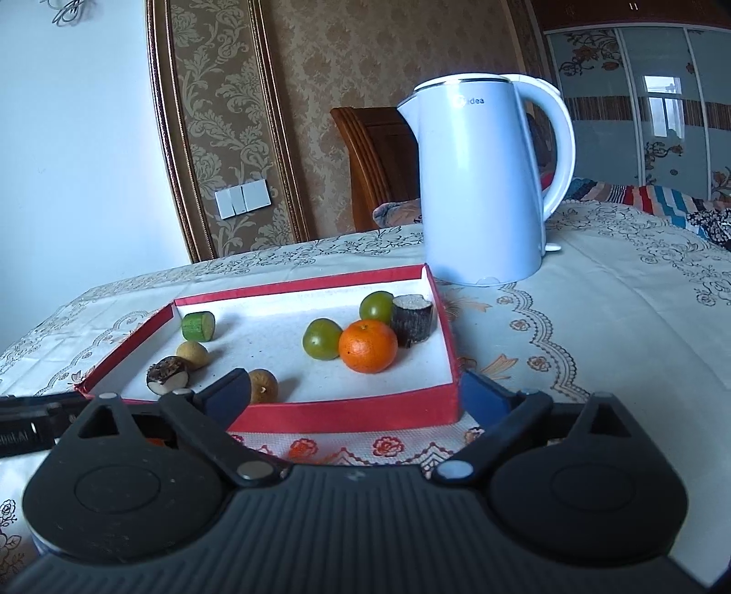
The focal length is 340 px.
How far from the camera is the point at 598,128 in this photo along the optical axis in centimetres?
239.7

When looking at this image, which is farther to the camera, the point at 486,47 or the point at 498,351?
the point at 486,47

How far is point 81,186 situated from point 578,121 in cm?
380.7

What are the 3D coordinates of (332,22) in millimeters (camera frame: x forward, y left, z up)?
(1089, 91, 1101)

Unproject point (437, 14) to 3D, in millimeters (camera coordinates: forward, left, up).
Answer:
(1410, -461, 1539)

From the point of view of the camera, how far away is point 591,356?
0.205m

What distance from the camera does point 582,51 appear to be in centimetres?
212.4

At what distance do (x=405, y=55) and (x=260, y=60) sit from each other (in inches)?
30.74

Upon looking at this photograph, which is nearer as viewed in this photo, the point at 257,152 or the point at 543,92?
the point at 543,92

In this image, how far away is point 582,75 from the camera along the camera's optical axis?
226.4cm

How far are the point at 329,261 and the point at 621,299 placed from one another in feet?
1.312

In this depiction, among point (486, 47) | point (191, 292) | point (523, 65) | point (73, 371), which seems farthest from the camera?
point (523, 65)

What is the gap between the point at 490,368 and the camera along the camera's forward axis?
0.745ft

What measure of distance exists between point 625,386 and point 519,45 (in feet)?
9.333

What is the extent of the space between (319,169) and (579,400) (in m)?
1.190

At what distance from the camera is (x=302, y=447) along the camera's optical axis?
0.193 metres

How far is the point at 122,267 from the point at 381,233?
2.726 feet

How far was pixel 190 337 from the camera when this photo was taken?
1.102ft

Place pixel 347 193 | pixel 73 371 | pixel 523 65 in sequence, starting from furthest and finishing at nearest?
pixel 523 65 → pixel 347 193 → pixel 73 371

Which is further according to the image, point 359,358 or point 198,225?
point 198,225

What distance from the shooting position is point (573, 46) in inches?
85.40

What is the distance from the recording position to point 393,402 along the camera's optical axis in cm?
17.9

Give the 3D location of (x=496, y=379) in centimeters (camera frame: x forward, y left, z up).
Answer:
(21.3, -9.7, -6.2)
